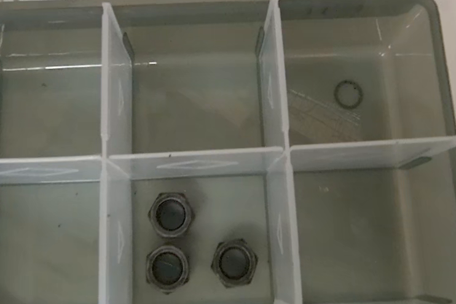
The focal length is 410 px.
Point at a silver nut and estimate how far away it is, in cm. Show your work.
Position in the image: (234, 260)
Opposite edges: (212, 267), (257, 258)
Span in pixels = sqrt((257 - 212)^2 + (267 - 258)^2) = 46 px
Actual span ≈ 2.3 cm
Distance from the camera = focal length * actual span / span in pixels = 410 * 2.3 / 46 = 20.5 cm
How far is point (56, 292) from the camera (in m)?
0.204
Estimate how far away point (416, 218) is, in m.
0.205
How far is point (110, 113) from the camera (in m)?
0.170
